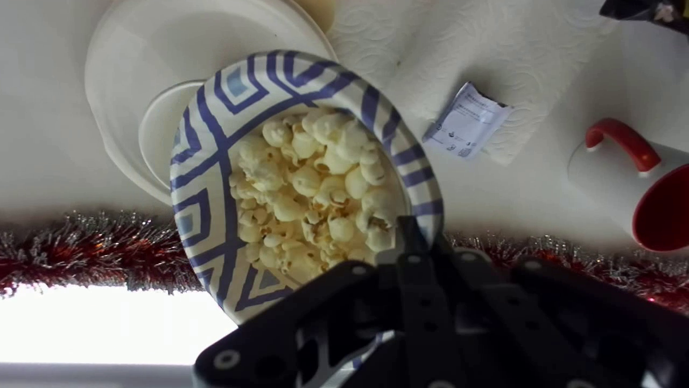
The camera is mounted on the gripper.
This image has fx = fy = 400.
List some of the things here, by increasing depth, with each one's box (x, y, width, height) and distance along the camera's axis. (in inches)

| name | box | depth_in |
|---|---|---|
| popcorn | [229, 109, 167, 169] | 7.9 |
| white plate | [138, 80, 67, 108] | 10.6 |
| red and white mug | [568, 118, 121, 134] | 13.0 |
| white plate | [85, 0, 250, 204] | 13.1 |
| white paper towel | [329, 0, 287, 164] | 14.4 |
| white paper packet | [423, 82, 91, 78] | 15.2 |
| red silver tinsel garland | [0, 211, 689, 103] | 15.7 |

